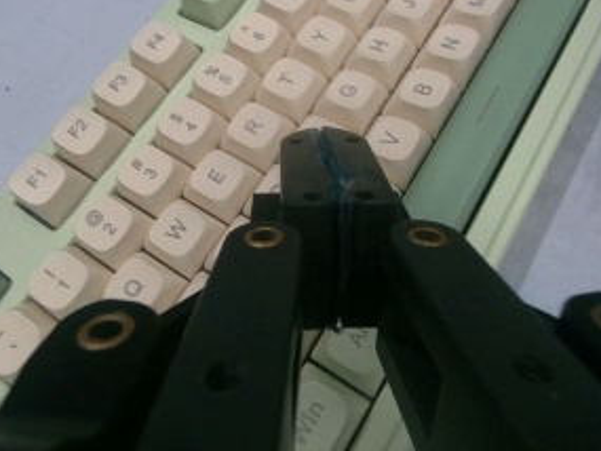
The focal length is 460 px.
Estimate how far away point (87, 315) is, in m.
0.064
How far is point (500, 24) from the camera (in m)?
0.143
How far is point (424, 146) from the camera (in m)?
0.128
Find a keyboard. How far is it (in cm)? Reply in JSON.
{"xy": [420, 45], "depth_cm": 14.4}
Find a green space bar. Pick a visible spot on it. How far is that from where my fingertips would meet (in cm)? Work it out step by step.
Where the fingertips would meet: pixel (316, 178), depth: about 10.8 cm
Green space bar: pixel (452, 180), depth: about 12.0 cm
Ahead = object depth - fingertip depth = 12.0 - 10.8 = 1.2 cm
Right of the fingertips: about 3.6 cm
Down from the fingertips: about 0.0 cm
Distance = sqrt(ahead^2 + right^2 + down^2) = sqrt(1.2^2 + 3.6^2 + 0.0^2) = 3.8 cm
